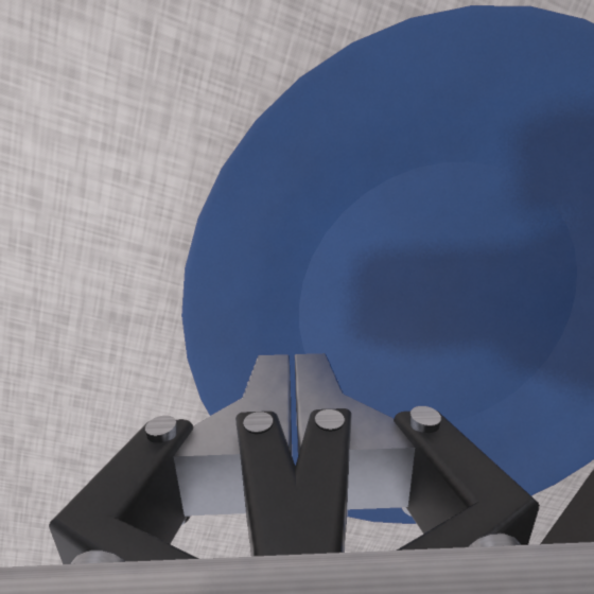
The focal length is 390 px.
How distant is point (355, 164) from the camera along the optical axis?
169 millimetres

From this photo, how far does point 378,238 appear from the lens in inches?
7.29

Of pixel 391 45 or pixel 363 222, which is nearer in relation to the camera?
pixel 391 45

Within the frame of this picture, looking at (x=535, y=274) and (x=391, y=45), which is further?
(x=535, y=274)

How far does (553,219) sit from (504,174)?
35mm

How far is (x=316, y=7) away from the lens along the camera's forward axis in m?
0.155

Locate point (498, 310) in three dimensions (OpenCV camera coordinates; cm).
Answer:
(10.5, 0.7, 20.3)

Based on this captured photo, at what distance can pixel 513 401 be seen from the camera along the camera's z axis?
223mm

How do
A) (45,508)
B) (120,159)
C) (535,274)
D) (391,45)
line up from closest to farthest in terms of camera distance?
1. (391,45)
2. (120,159)
3. (535,274)
4. (45,508)

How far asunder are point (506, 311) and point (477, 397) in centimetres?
5.3

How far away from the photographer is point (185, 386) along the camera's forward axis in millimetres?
210

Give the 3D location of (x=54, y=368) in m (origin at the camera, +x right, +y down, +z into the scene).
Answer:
(-0.125, 0.037, 0.201)

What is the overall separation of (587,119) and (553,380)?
5.31 inches

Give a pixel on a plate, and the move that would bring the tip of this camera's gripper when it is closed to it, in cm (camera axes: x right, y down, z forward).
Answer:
[419,236], offset (6.0, -4.8, 9.9)

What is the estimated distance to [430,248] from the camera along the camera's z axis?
189mm

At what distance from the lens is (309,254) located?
185 mm

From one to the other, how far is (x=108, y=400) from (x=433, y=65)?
0.721 feet

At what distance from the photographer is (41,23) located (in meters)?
0.150
